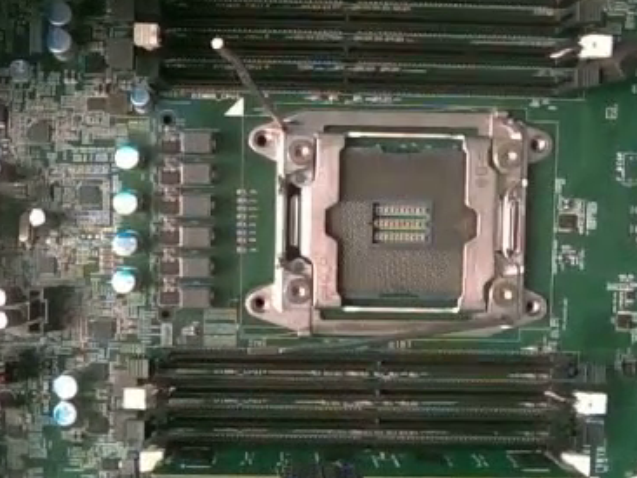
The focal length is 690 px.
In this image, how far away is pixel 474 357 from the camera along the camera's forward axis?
238 millimetres

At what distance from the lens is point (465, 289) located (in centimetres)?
23.5

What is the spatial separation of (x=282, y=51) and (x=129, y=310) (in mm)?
102

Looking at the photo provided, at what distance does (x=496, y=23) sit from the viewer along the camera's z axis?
0.24 m

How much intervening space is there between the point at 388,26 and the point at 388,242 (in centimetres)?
7.3

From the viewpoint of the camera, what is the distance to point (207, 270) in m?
0.23

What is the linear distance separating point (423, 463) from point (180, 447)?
0.08 meters

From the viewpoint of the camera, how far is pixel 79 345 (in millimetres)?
232

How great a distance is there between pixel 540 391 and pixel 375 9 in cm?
14.3

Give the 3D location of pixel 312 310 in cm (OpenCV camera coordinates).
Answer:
(-0.2, 2.5, 23.5)

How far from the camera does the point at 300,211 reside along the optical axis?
0.23 metres

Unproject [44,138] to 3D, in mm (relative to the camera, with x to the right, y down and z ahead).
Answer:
(-93, -34, 229)

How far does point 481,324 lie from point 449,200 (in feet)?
0.14

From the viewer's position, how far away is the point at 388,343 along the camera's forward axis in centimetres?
23.8

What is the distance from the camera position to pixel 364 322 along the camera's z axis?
0.776 feet

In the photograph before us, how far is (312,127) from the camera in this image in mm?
233

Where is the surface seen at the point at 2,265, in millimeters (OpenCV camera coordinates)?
(-109, 9, 230)

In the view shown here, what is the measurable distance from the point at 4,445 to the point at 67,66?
0.439 ft
